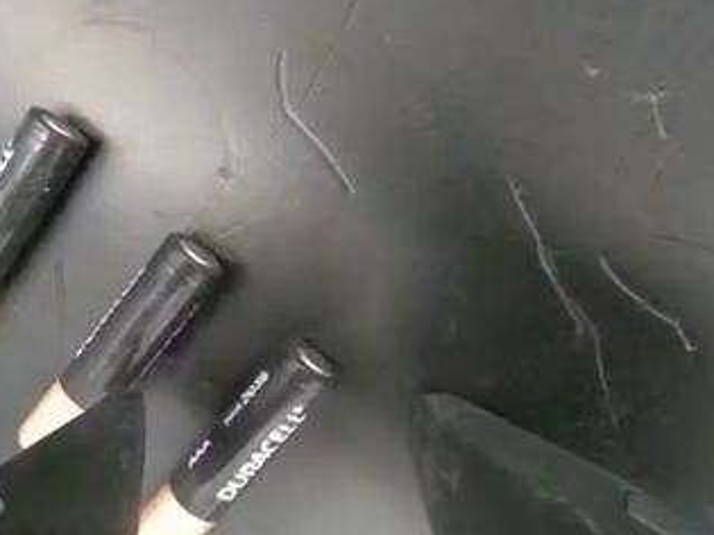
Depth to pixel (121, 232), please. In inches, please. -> 4.6in.
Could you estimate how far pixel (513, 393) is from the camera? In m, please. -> 0.115m.
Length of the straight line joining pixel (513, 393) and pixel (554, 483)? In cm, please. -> 3.8cm.
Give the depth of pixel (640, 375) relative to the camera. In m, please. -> 0.113m.
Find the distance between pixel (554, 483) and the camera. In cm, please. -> 7.7cm.
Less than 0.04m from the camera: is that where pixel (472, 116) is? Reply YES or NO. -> NO.
